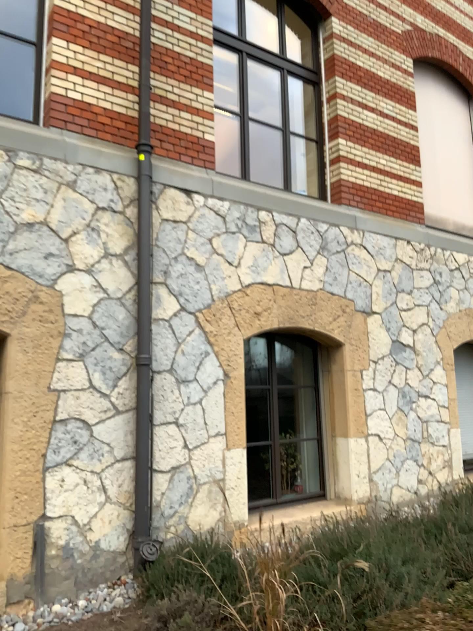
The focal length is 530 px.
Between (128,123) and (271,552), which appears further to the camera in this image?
(128,123)

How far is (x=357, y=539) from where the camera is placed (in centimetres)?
332

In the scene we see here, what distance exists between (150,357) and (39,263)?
111 centimetres

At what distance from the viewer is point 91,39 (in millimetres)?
4449

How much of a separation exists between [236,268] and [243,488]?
6.44 ft

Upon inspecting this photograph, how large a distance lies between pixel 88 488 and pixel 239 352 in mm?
1698

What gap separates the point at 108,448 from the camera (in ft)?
12.9

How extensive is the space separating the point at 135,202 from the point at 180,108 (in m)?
1.21

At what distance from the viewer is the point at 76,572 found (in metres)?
3.64

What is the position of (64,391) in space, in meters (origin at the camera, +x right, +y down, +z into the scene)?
(-1.24, 0.60, 3.80)

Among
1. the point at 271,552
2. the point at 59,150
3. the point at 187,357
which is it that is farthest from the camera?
the point at 187,357

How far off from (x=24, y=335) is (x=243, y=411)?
2.10 metres

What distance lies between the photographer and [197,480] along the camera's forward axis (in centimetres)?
430

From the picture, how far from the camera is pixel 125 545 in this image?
3.88 metres

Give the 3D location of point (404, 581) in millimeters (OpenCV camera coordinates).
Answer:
(904, 1464, 2824)

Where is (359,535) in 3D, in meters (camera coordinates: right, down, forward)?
(0.79, 1.45, 3.37)

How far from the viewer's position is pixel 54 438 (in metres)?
3.71

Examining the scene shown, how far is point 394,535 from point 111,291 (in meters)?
2.67

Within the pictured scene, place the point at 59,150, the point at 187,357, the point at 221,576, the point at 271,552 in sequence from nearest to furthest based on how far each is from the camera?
the point at 271,552
the point at 221,576
the point at 59,150
the point at 187,357

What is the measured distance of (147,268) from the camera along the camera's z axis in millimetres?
4328

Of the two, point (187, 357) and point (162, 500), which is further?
point (187, 357)

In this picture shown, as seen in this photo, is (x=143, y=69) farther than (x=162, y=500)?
Yes

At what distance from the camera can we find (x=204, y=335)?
4574mm
